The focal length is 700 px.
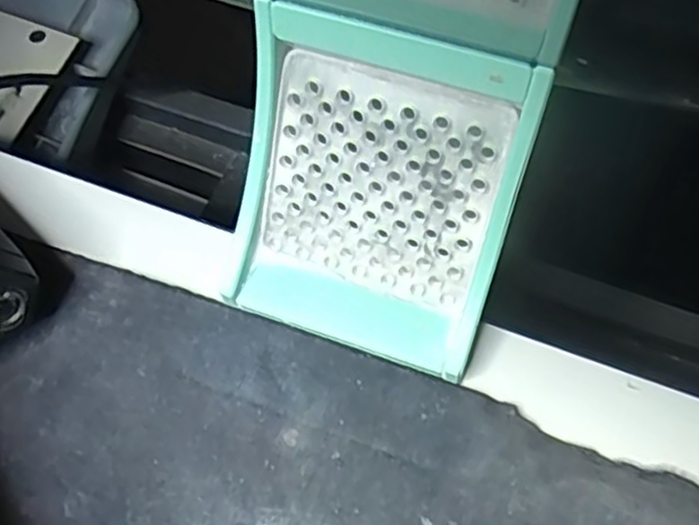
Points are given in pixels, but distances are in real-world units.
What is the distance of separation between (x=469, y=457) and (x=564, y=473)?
0.084 ft

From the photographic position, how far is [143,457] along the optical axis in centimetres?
19.9

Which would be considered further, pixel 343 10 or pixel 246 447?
pixel 246 447

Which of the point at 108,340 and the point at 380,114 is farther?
the point at 108,340

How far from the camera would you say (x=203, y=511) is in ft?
0.631

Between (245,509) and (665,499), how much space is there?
11.1 cm

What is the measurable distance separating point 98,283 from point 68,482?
59 mm

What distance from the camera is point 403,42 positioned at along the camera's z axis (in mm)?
169

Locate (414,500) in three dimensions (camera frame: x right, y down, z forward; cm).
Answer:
(1.7, 6.3, 18.9)

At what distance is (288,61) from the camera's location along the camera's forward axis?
18.6 centimetres

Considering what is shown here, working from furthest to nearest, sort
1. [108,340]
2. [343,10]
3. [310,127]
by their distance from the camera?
[108,340] → [310,127] → [343,10]

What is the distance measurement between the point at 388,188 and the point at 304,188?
0.083 feet

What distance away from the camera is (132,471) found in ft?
0.649

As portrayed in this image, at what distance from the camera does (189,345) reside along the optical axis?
0.693 ft

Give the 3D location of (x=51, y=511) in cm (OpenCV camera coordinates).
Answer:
(-8.1, 6.8, 19.5)

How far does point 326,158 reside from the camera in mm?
196

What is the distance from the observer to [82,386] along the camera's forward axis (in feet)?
0.686

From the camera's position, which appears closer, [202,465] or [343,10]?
[343,10]

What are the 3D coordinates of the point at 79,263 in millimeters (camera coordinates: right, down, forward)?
(-85, 0, 225)

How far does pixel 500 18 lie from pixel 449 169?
0.040 meters

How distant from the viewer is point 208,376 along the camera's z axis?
0.207 meters

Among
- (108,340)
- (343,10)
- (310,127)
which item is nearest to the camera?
(343,10)
